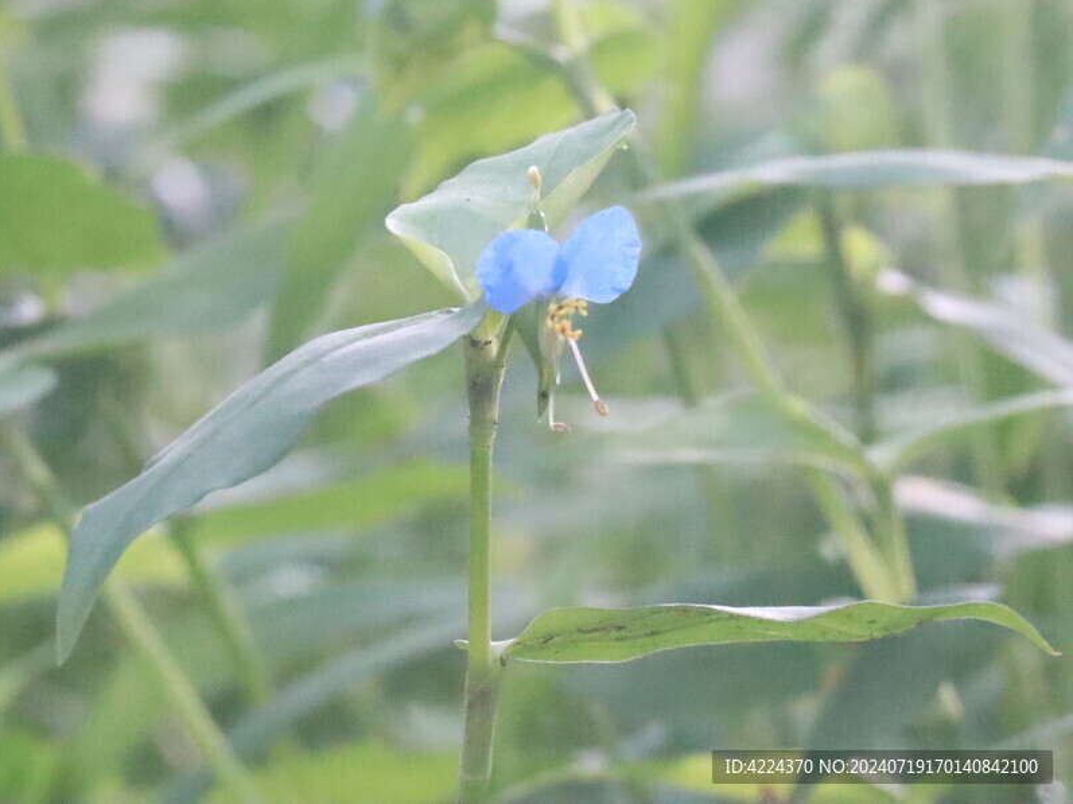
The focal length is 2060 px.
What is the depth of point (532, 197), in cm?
23.0
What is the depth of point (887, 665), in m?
0.303
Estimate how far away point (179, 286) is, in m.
0.339
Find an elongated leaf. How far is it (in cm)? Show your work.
Position in the image: (730, 629)
Opposite edges: (506, 645), (1019, 617)
Span in the image = sqrt((1019 - 506)^2 + (645 - 617)^2) = 514 px
Actual span ≈ 6.0 cm
Distance from the camera = focal length * actual span / span in the image = 2060 * 6.0 / 514 = 24.0 cm
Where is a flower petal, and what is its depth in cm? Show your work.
Position in the image: (601, 256)
Opposite edges: (579, 298), (625, 210)
Span in the image = sqrt((625 - 579)^2 + (298 - 210)^2) = 99 px
Actual span ≈ 1.1 cm
Distance from the camera = focal length * actual span / span in the image = 2060 * 1.1 / 99 = 22.9 cm
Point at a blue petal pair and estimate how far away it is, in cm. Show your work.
Position in the image: (562, 264)
Opposite edges: (479, 280), (640, 245)
Span in the image = sqrt((640 - 479)^2 + (280 - 245)^2) = 165 px
Actual span ≈ 1.8 cm
Distance from the camera = focal length * actual span / span in the image = 2060 * 1.8 / 165 = 22.5 cm
